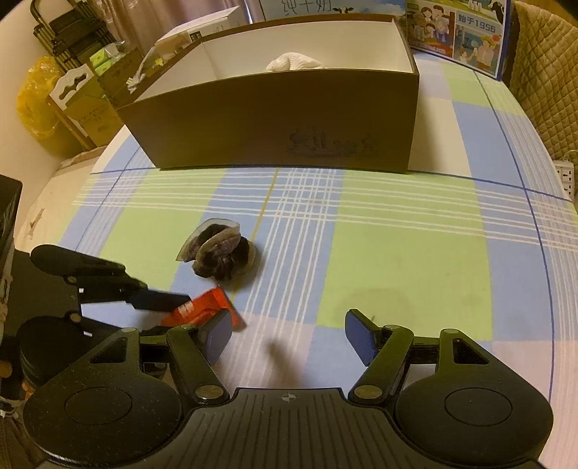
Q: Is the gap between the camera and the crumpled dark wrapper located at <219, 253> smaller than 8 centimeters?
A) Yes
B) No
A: B
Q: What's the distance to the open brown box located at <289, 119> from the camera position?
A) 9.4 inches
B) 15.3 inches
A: A
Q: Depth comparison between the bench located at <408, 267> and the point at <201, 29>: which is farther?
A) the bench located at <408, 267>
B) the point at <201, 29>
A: B
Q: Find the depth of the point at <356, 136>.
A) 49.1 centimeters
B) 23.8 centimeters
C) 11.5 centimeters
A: B
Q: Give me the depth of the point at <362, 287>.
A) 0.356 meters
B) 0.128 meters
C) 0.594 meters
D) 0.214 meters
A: D
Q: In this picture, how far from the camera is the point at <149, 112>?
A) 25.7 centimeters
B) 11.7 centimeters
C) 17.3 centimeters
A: A
